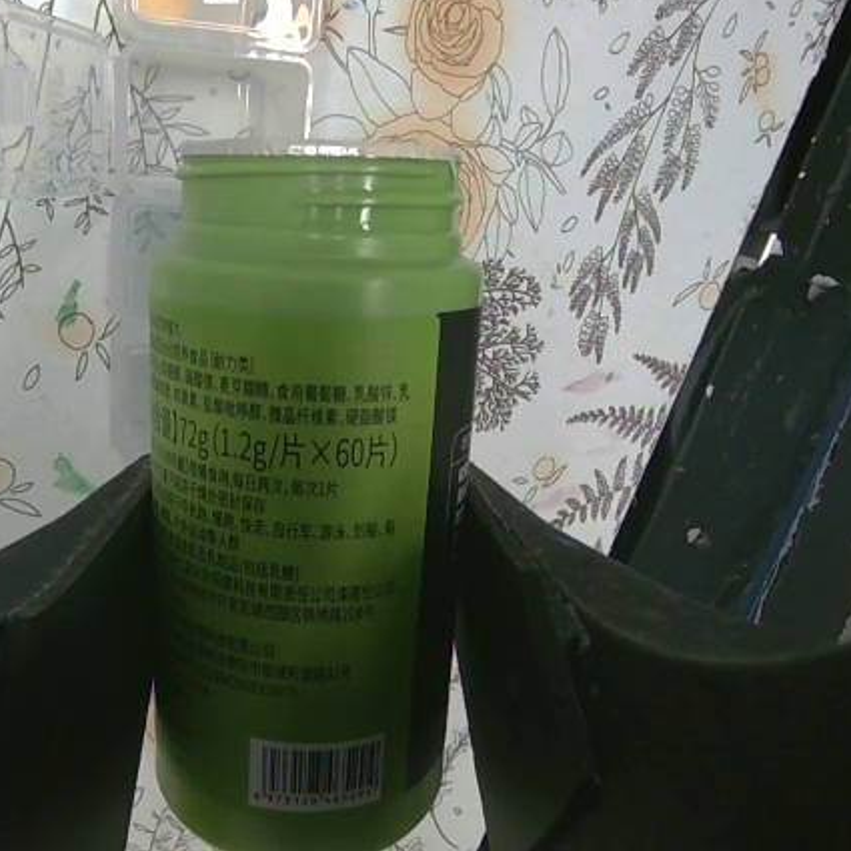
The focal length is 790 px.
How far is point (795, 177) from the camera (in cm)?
24.0
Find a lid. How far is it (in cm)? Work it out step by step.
Position in the image: (53, 73)
Endpoints: (54, 19), (54, 197)
Apparent size = 197 − 19 = 178 px
Real size ≈ 3.6 cm
Distance from the camera = focal length × real size ÷ apparent size = 790 × 3.6 ÷ 178 = 16.0 cm
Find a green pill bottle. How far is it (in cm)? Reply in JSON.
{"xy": [319, 297], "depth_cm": 9.4}
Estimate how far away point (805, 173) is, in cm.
24.1
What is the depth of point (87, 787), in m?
0.092
